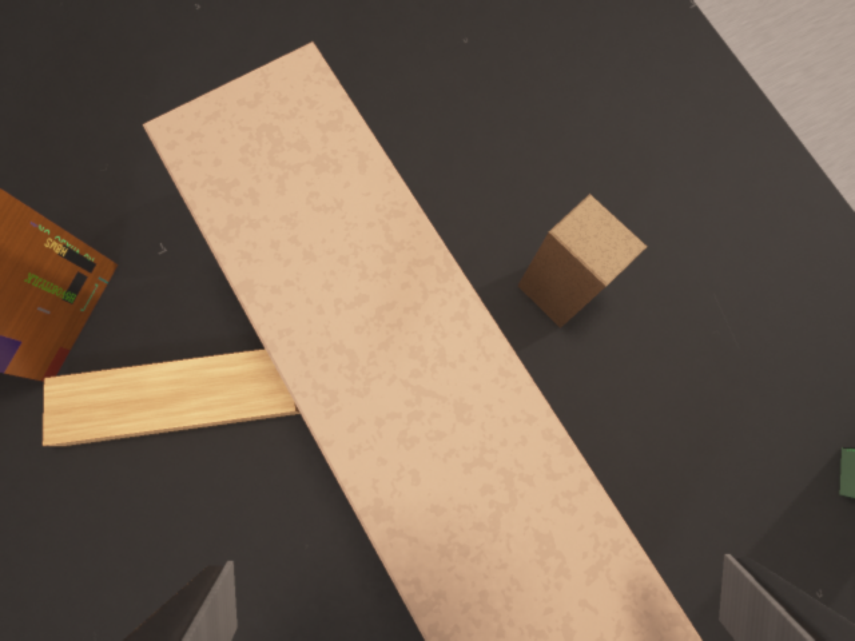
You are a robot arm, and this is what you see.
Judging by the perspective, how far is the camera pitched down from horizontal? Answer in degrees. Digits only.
76

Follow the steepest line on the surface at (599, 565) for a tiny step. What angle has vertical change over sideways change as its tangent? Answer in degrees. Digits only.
0

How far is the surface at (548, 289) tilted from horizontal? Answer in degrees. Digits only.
90

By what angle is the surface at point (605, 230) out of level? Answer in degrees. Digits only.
0

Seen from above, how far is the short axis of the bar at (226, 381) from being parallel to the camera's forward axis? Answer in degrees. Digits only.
8

